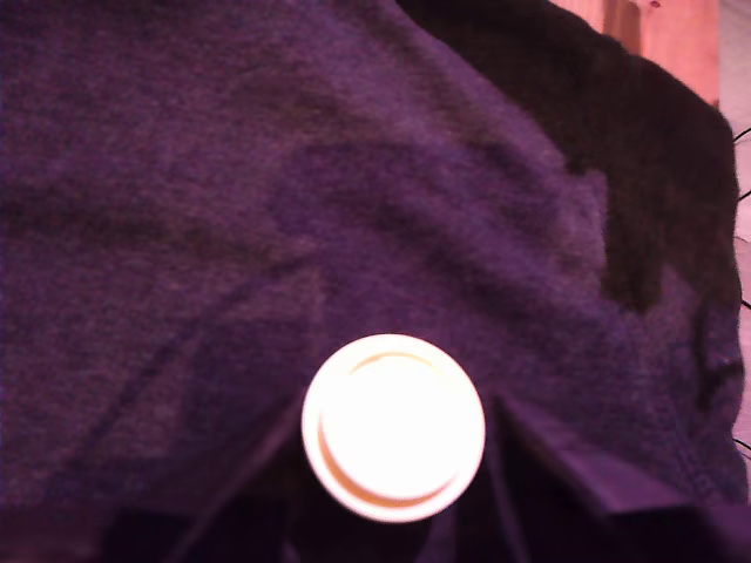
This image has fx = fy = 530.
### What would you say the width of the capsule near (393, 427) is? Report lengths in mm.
36 millimetres

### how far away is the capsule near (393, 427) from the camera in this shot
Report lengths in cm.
10.1 centimetres

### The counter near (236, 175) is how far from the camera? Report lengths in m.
0.164 metres

